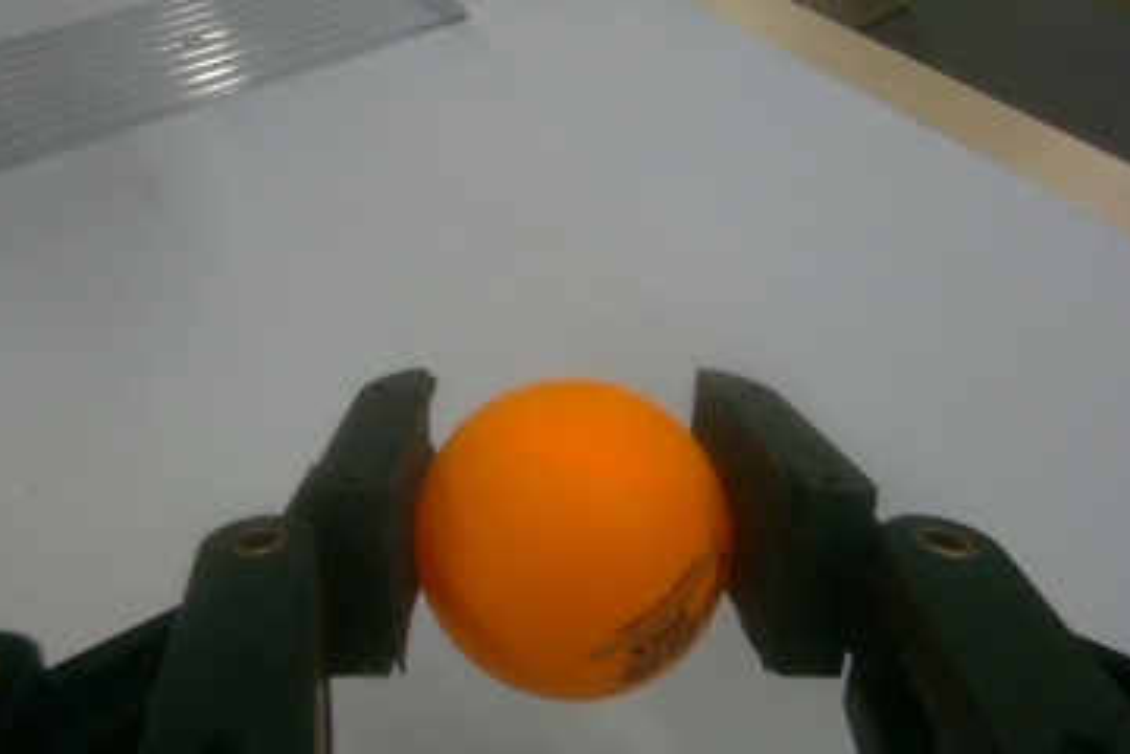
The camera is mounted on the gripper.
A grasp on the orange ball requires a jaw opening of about 4 cm.
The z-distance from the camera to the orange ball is 7 cm.
